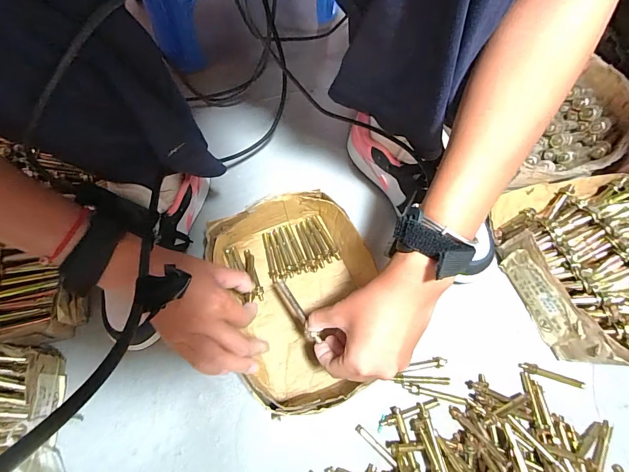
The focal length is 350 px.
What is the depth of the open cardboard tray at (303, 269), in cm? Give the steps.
Edge pixels: (266, 197), (330, 408)
Real size ≈ 25.3 cm
Size in the image = √((330 - 266)² + (408 - 197)²) = 220 px
Depth = focal length · real size / size in the image = 350 · 25.3 / 220 = 40.2 cm
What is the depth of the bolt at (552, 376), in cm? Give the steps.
Edge pixels: (518, 365), (585, 384)
Real size ≈ 7.9 cm
Size in the image = √((585 - 518)² + (384 - 365)²) = 70 px
Depth = focal length · real size / size in the image = 350 · 7.9 / 70 = 39.5 cm
